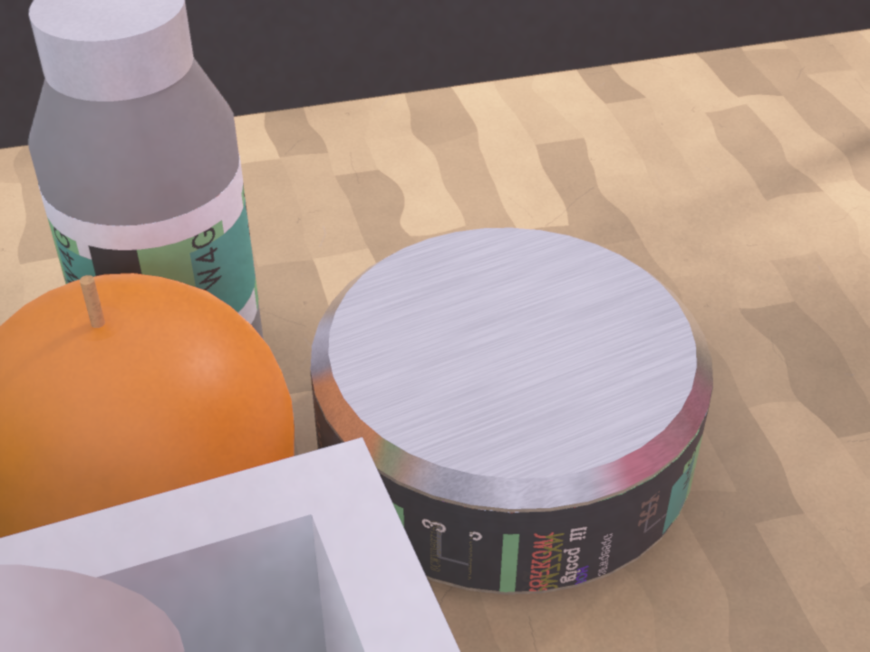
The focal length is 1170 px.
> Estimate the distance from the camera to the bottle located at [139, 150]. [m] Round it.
0.23
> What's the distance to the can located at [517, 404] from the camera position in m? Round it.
0.23
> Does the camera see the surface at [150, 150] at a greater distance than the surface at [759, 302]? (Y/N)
N
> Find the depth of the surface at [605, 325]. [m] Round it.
0.25
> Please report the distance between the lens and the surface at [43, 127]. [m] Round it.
0.24
